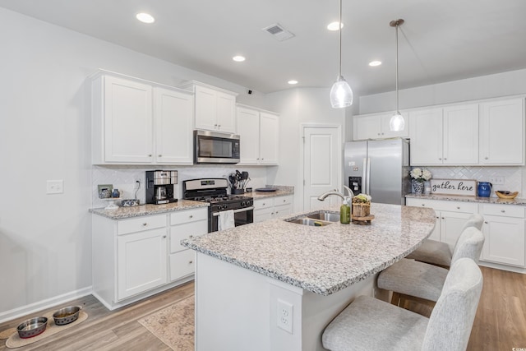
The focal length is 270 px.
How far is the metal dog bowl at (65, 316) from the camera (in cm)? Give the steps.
Opposite edges: (53, 318), (81, 309)
Actual size ≈ 25.7 cm
Apparent size = √((81 - 53)² + (318 - 309)²) = 29 px
Depth = focal length · actual size / apparent size = 270 · 25.7 / 29 = 239.3 cm
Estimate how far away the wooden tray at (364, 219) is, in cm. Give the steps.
Opposite edges: (351, 220), (374, 218)
Actual size ≈ 16.9 cm
Apparent size = √((374 - 351)² + (220 - 218)²) = 23 px
Depth = focal length · actual size / apparent size = 270 · 16.9 / 23 = 198.4 cm
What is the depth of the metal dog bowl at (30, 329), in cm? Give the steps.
Opposite edges: (17, 333), (47, 320)
Actual size ≈ 26.1 cm
Apparent size = √((47 - 17)² + (333 - 320)²) = 33 px
Depth = focal length · actual size / apparent size = 270 · 26.1 / 33 = 213.5 cm
